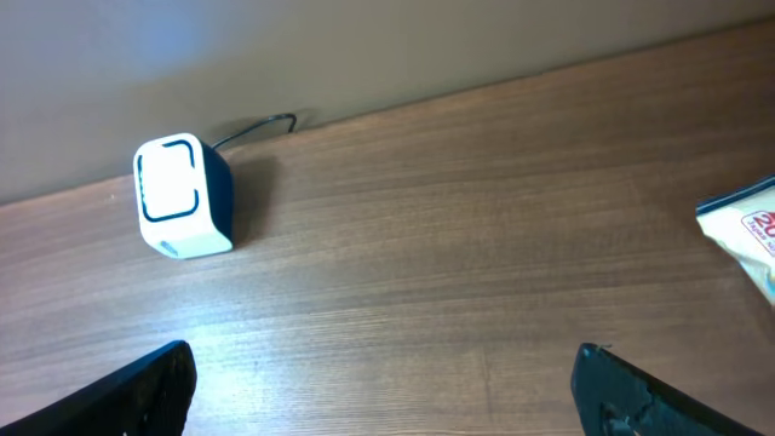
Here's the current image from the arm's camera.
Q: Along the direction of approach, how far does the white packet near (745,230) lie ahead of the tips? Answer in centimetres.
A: 20.7 cm
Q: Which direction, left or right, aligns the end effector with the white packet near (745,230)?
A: right
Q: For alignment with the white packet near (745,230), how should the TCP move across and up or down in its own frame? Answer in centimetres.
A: right 28.6 cm; down 6.7 cm
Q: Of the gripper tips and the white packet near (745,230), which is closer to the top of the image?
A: the white packet near (745,230)
